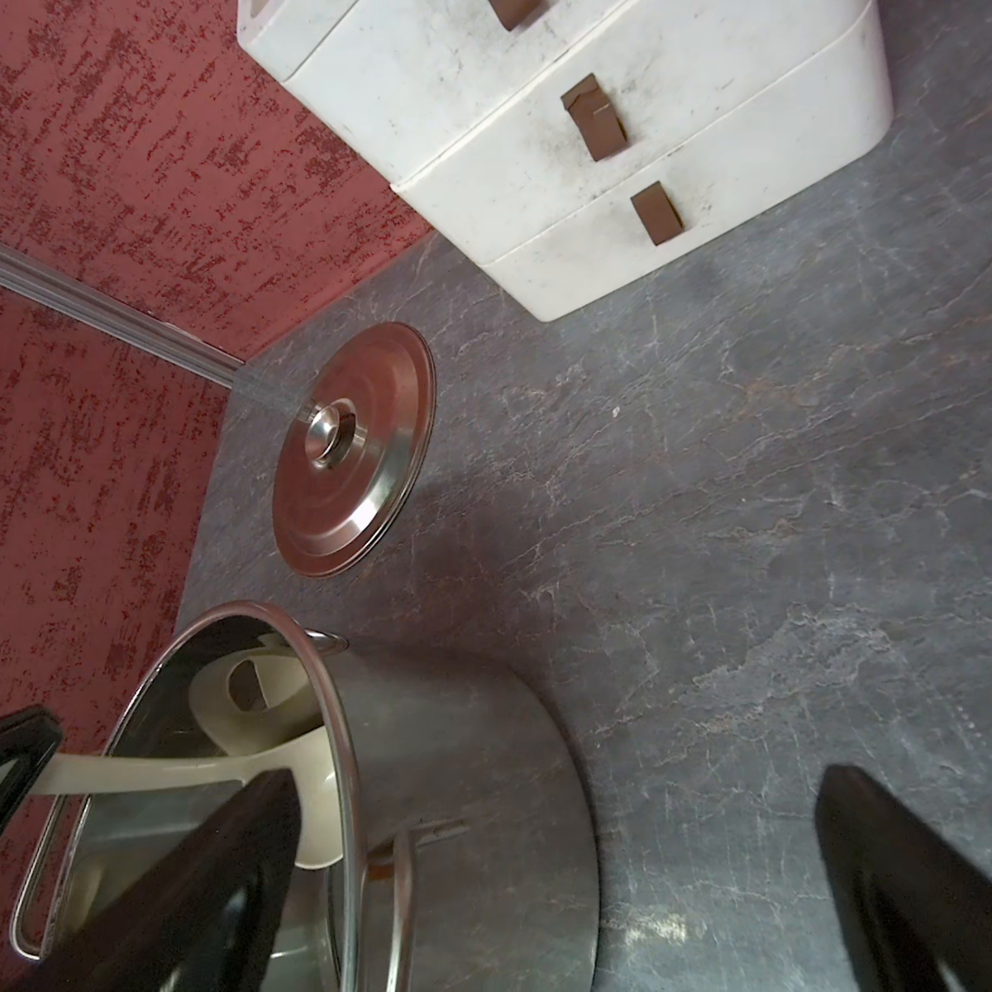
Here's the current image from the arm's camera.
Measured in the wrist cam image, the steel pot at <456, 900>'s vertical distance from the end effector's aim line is 144 millimeters down.
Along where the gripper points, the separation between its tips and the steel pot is 64 millimeters.
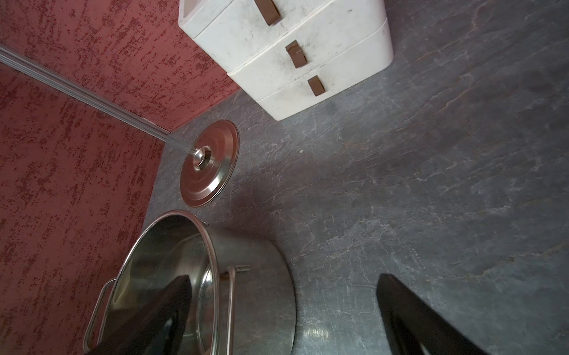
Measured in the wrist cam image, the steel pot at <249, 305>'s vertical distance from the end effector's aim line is 152 millimeters down.
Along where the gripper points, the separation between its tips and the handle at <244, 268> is 110 millimeters.
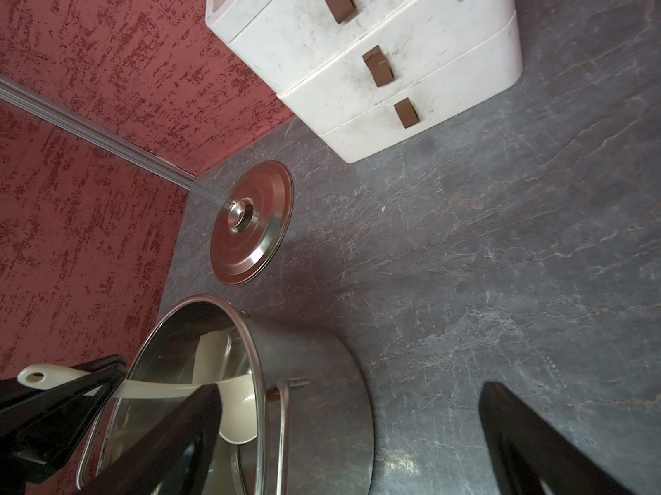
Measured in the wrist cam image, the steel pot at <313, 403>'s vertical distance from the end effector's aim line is 142 millimeters down.
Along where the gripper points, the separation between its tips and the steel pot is 98 millimeters.
